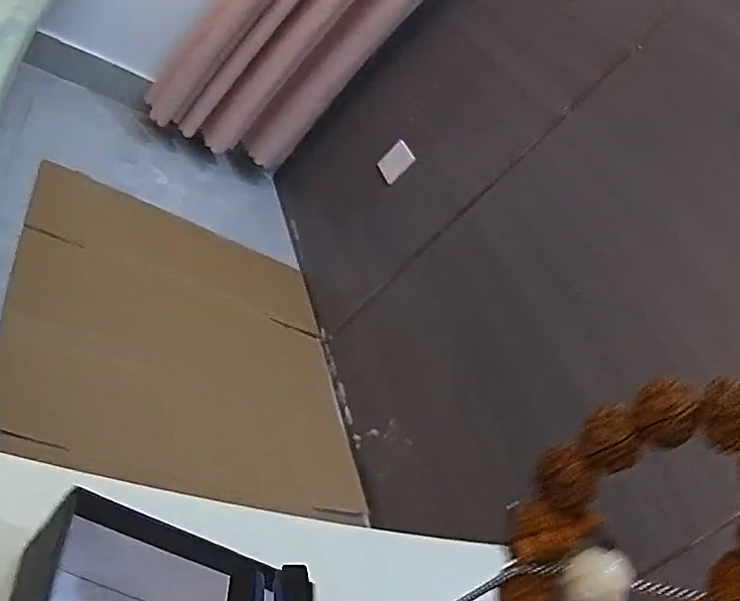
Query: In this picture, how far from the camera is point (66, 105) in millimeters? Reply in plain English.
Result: The camera sees point (66, 105) at a depth of 1359 millimeters.
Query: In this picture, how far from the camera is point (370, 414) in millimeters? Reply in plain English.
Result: The camera sees point (370, 414) at a depth of 1187 millimeters.
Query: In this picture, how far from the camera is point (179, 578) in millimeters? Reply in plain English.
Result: The camera sees point (179, 578) at a depth of 210 millimeters.
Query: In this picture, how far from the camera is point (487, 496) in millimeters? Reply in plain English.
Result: The camera sees point (487, 496) at a depth of 927 millimeters.
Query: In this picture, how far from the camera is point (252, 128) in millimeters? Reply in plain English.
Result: The camera sees point (252, 128) at a depth of 1654 millimeters.
